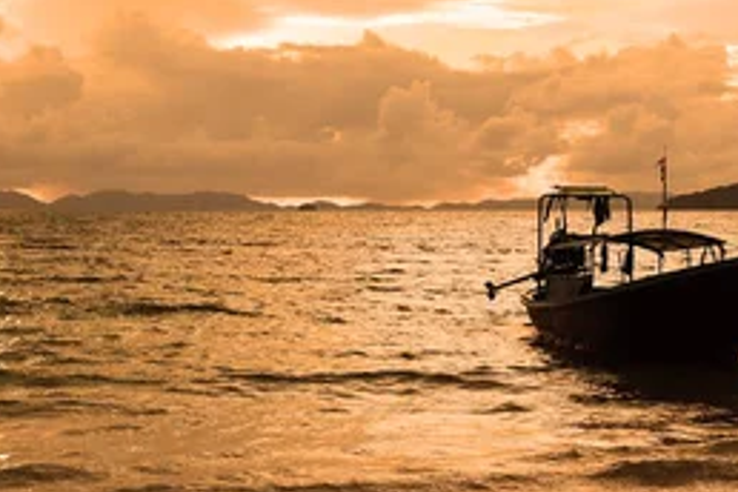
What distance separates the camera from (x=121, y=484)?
50.0 ft

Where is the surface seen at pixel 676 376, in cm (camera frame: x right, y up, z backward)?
(601, -255, -2528)

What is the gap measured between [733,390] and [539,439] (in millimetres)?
6850

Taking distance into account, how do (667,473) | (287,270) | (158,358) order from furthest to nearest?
(287,270)
(158,358)
(667,473)

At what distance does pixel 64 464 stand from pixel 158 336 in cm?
1898

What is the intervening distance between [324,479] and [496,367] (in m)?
14.0

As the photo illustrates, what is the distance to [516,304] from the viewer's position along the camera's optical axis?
171 ft

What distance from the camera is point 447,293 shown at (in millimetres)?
58830

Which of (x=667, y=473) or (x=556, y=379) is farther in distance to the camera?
(x=556, y=379)

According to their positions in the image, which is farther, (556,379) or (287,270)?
(287,270)

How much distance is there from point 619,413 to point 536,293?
12932mm

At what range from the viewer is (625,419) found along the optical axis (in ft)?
66.0

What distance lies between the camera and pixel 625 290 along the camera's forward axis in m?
25.7

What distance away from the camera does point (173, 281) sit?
63.5 meters

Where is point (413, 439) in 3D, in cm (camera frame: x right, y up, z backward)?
(62, -270, -1843)

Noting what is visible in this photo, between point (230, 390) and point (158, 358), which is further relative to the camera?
point (158, 358)

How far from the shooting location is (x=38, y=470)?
53.7 feet

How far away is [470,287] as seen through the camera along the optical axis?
6413 centimetres

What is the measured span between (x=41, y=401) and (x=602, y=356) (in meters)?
11.0

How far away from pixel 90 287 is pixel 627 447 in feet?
143

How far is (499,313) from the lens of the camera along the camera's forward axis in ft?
154

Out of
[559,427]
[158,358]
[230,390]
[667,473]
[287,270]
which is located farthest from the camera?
[287,270]

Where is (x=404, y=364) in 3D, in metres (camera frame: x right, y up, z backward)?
(0.79, -2.62, -29.11)
